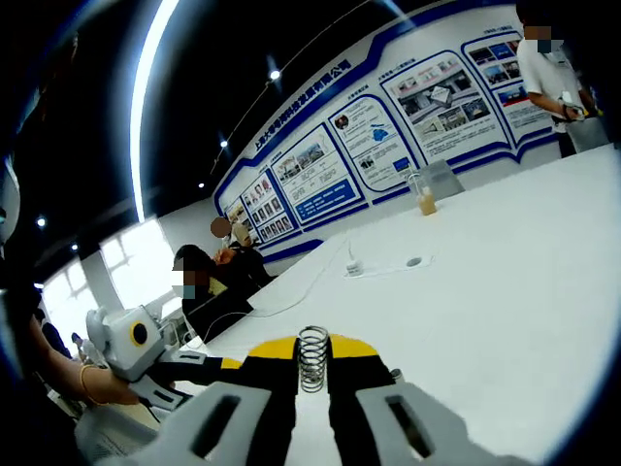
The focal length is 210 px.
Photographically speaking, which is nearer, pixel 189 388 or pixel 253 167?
pixel 189 388

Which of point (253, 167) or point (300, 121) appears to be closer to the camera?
point (300, 121)

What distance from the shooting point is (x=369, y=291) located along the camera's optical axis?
43.9 centimetres

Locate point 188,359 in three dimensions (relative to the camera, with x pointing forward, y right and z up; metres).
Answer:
(0.172, -0.144, -0.137)

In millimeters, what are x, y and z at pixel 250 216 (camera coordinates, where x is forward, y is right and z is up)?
(3918, -1261, 461)

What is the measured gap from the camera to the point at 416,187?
0.721m

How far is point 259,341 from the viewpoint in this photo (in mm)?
441

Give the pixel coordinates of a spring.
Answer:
(311, 358)

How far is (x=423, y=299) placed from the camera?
1.016 feet

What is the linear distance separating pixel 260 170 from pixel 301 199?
0.931 m

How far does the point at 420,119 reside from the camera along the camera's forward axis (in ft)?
5.078

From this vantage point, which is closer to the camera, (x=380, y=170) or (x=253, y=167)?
(x=380, y=170)

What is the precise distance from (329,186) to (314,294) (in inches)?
85.72

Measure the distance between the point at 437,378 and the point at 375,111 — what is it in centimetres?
227.0

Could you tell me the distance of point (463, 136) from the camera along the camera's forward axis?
1366mm

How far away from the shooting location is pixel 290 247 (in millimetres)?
3615

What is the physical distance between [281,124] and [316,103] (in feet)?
2.154

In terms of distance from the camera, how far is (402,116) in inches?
64.63
